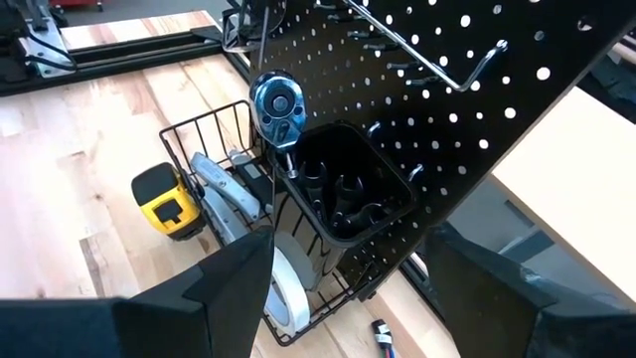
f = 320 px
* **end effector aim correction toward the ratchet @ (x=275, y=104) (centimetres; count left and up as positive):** (3.8, 2.9)
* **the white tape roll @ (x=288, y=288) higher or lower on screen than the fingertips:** lower
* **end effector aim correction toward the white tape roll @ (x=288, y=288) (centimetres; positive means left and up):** (4.0, -14.6)
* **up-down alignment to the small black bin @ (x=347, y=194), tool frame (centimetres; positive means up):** -4.6
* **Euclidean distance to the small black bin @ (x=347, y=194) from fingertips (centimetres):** 15.0
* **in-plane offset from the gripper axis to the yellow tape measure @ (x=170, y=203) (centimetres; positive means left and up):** (17.0, -8.7)
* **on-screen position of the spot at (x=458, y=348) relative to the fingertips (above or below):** below
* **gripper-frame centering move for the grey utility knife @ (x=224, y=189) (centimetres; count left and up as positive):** (14.3, -11.2)
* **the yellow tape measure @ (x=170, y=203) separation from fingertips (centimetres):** 28.8
